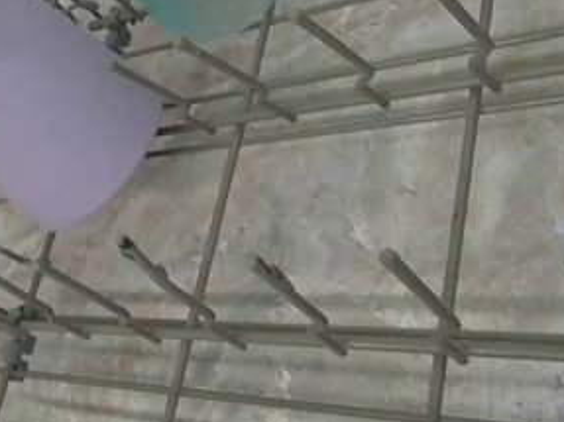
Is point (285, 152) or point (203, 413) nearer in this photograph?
point (203, 413)

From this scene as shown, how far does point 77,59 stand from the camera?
309mm

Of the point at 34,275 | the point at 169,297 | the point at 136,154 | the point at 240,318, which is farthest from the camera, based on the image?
the point at 34,275

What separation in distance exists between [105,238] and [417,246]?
0.184 meters

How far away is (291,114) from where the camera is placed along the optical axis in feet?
1.270

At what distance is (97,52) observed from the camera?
0.321m

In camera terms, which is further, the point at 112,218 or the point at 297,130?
the point at 112,218

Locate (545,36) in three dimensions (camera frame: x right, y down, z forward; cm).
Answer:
(10.8, -7.2, 33.4)

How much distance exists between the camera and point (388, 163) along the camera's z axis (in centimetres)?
34.6

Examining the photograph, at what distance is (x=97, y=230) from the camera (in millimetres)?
430

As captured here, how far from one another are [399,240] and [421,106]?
6.5cm

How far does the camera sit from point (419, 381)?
293mm

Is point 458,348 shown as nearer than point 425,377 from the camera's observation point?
Yes

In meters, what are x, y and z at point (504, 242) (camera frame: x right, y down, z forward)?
(0.084, 0.012, 0.302)

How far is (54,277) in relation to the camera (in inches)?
15.90

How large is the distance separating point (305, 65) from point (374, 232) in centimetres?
11.1

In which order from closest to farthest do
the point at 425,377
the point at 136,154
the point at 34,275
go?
the point at 425,377, the point at 136,154, the point at 34,275

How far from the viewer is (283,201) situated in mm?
368

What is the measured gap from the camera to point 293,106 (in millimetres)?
391

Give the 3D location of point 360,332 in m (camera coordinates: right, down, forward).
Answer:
(0.029, 0.045, 0.287)

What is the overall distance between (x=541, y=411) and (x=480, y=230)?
0.244ft

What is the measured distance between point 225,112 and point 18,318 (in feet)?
0.510

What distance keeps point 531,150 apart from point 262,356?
0.139 m
